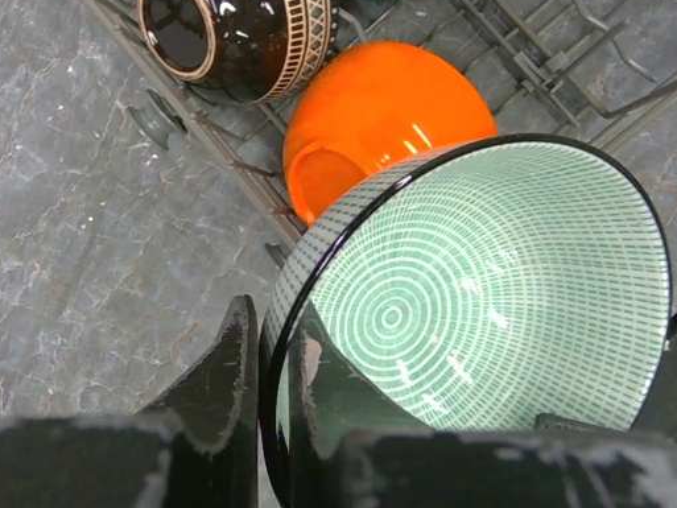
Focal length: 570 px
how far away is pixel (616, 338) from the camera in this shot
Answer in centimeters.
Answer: 16 centimeters
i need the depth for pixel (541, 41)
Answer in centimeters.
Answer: 33 centimeters
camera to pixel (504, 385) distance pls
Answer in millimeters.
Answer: 176 millimeters
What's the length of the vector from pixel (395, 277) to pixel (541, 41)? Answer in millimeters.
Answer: 231 millimeters
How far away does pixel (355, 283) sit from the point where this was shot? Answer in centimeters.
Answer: 16 centimeters
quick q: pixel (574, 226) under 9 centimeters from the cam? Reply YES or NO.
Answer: NO
